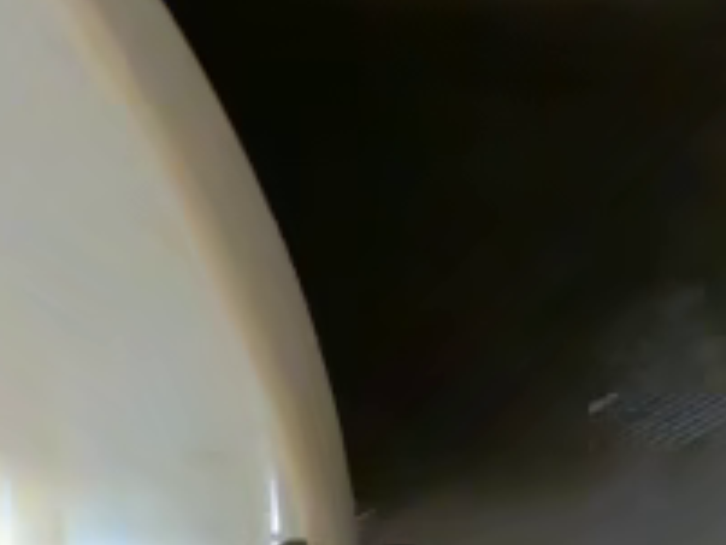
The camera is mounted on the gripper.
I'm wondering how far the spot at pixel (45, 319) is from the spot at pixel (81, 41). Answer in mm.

About 24 millimetres.

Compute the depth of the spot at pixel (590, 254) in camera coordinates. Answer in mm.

About 100 millimetres.

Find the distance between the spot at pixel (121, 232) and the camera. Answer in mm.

About 89 millimetres.

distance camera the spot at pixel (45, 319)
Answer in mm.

About 94 millimetres.

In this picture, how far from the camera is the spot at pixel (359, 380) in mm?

About 111 millimetres.

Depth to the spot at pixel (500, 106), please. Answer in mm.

About 98 millimetres.

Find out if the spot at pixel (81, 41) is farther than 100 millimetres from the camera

Nope.

